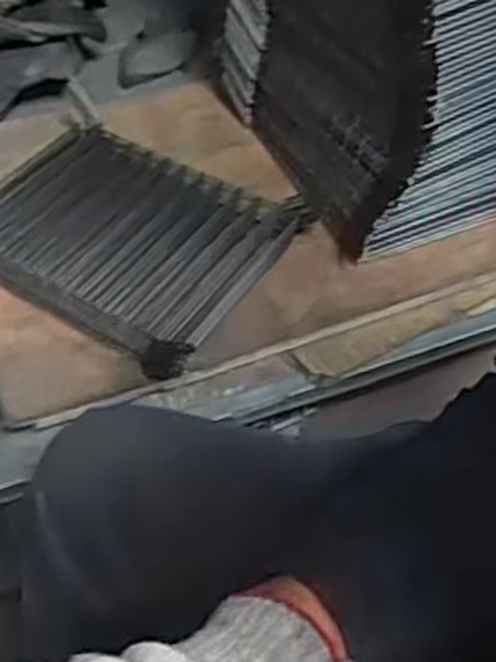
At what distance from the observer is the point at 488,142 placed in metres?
0.791

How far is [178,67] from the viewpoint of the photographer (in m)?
1.041

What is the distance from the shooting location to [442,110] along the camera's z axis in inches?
28.32

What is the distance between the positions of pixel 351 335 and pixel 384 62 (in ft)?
0.758

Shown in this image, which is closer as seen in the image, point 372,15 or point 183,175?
point 372,15

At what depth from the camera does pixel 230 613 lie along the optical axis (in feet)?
1.420

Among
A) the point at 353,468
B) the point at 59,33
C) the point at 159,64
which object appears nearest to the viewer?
the point at 353,468

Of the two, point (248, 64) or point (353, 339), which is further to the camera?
point (248, 64)

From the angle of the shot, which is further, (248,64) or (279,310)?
(248,64)

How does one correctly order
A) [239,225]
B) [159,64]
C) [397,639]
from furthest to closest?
[159,64]
[239,225]
[397,639]

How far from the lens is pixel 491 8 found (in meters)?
0.699

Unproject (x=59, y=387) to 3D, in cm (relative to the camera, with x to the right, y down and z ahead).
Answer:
(-14.7, 4.3, 72.7)

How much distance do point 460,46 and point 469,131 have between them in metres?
0.086

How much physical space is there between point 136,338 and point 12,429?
11.6cm

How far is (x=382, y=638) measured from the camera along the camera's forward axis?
0.439 meters

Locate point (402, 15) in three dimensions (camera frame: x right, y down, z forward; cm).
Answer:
(11.8, -24.2, 68.3)

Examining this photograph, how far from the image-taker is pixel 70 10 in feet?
3.297

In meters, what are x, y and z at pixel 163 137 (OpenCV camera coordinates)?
(-0.086, -0.198, 0.926)

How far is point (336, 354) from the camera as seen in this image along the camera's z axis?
781 millimetres

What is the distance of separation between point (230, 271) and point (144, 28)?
0.399 metres

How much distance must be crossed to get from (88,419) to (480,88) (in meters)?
0.414

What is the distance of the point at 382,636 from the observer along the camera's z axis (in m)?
0.440

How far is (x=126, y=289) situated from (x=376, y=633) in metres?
0.411
